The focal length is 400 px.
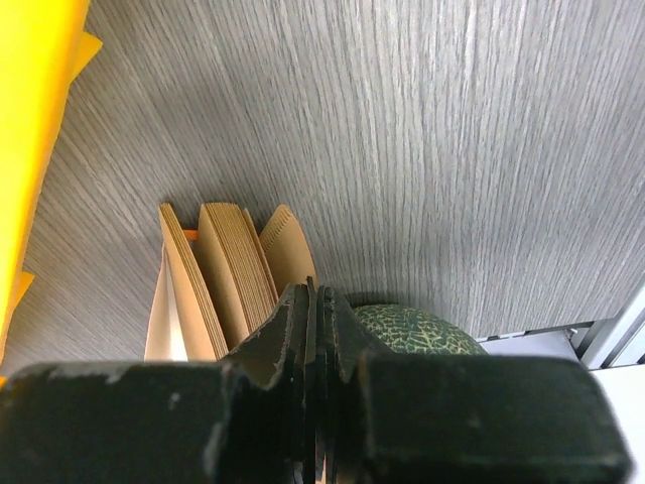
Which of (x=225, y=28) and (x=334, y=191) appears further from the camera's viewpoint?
(x=334, y=191)

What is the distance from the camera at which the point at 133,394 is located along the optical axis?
0.105 ft

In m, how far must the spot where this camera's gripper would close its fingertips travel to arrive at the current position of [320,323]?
0.047

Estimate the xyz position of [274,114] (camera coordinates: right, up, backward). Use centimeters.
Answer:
(-1.8, 4.8, -14.6)

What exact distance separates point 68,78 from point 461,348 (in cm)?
17.7

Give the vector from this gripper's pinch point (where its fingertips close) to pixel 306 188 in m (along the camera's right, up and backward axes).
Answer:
(-0.004, 0.043, -0.023)

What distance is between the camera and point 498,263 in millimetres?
219

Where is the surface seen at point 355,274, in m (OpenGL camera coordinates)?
(0.017, -0.017, -0.219)

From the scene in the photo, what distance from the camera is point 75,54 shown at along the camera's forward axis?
2.90 inches

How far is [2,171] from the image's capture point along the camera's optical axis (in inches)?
3.30

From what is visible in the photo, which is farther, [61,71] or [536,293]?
[536,293]

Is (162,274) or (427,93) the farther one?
(162,274)

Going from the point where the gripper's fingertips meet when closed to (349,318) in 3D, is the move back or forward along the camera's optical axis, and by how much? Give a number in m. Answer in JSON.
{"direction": "back", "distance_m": 0.046}

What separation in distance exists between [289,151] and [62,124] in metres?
0.083

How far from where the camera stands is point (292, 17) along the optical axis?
12.2cm

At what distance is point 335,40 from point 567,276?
0.643 feet

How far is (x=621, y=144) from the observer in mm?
166

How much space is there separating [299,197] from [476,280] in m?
0.121

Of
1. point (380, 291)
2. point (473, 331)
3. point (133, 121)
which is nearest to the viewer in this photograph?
point (133, 121)

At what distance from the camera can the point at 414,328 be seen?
0.189m

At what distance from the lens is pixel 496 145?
6.40 inches

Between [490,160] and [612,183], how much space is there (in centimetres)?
6.5

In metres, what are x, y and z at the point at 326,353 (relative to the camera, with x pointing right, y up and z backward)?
(0.001, -0.023, -0.082)

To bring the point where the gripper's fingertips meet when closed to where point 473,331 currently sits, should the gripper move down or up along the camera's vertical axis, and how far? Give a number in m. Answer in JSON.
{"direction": "down", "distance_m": 0.042}

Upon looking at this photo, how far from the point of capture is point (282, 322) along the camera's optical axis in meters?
0.100

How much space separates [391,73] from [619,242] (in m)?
0.168

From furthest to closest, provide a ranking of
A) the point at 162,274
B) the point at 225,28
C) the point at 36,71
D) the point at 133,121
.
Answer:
the point at 162,274 > the point at 133,121 > the point at 225,28 > the point at 36,71
